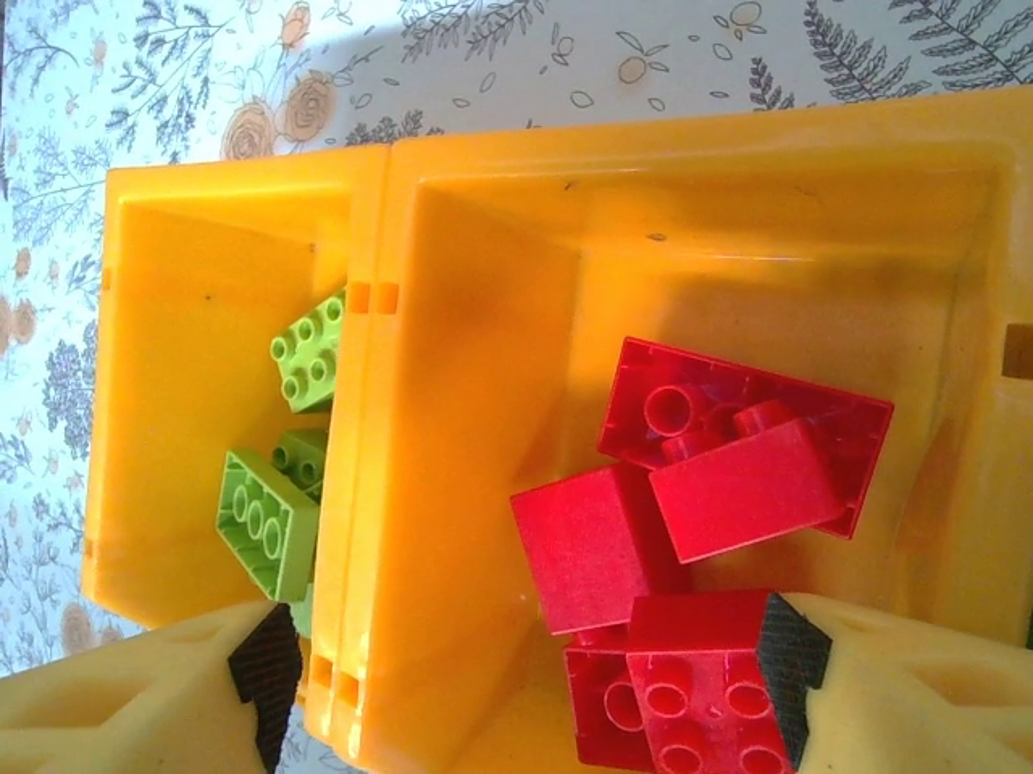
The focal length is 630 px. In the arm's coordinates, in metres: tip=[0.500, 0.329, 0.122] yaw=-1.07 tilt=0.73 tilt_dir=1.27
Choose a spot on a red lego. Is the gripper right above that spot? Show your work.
Red lego: pixel (598, 544)
Going straight down, the gripper lands at: (711, 529)
Gap right in the image ≈ -0.020 m
Gap up in the image ≈ -0.001 m
Image right, in the arm's axes = (cos(yaw), sin(yaw)) = (cos(-1.07), sin(-1.07)) = (0.480, -0.877)
Image up, in the arm's axes = (-sin(yaw), cos(yaw)) = (0.877, 0.480)
Move = gap right · image right + gap up · image up = -0.020 · (0.480, -0.877) + (-0.001) · (0.877, 0.480) = (-0.010, 0.017) m
Target = tip + move = (0.500, 0.329) + (-0.010, 0.017) = (0.490, 0.346) m
Length of the move = √((-0.010)² + 0.017²) = 0.01972 m
Lined up (within 0.02 m)? 0.01972 < 0.02, so yes
